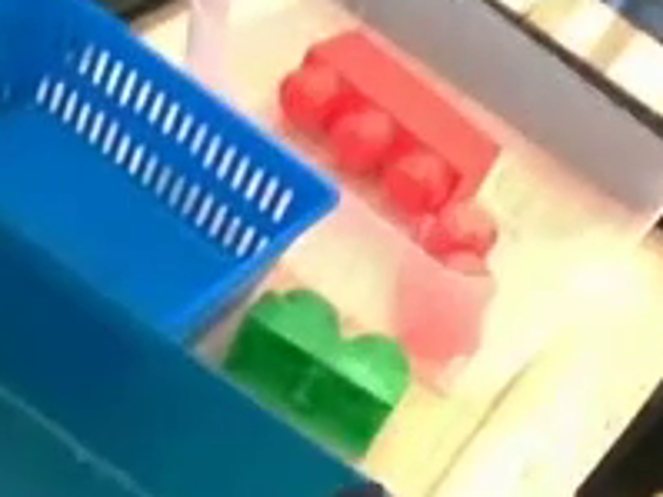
The point at (288, 448) has a depth from the camera of 32.9 centimetres.
The point at (408, 281) has a depth from the camera of 43.2 centimetres.
The point at (418, 105) has a depth from the camera of 51.4 centimetres.
The point at (321, 378) has a depth from the camera of 40.2 centimetres.
The point at (184, 358) has a depth from the camera of 33.5 centimetres.
